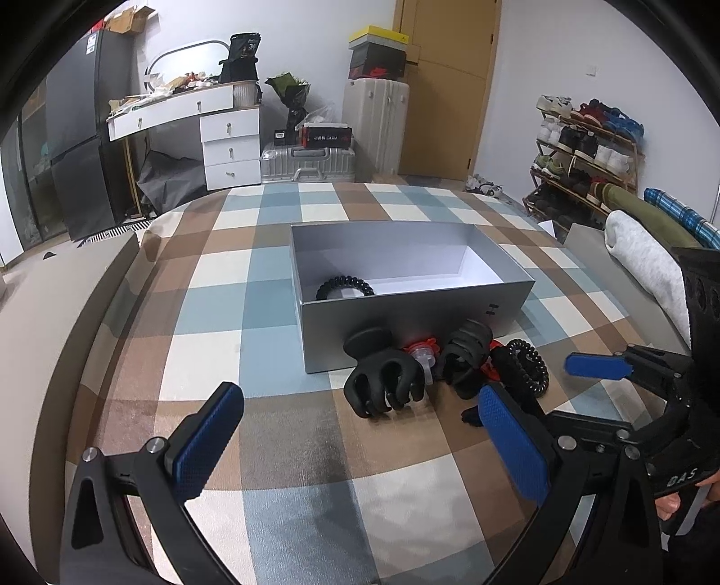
When you look at this picture and think about how far things are from the camera, which would you say is nearer, point (391, 488) or point (407, 134)? Answer: point (391, 488)
Relative to the camera, is point (591, 302) nearer than point (417, 227)? Answer: no
am i right that point (477, 283) is further from camera than point (290, 120) Answer: no
In this photo, does point (270, 483) lie less than 8 centimetres from the point the shot was taken from? Answer: no
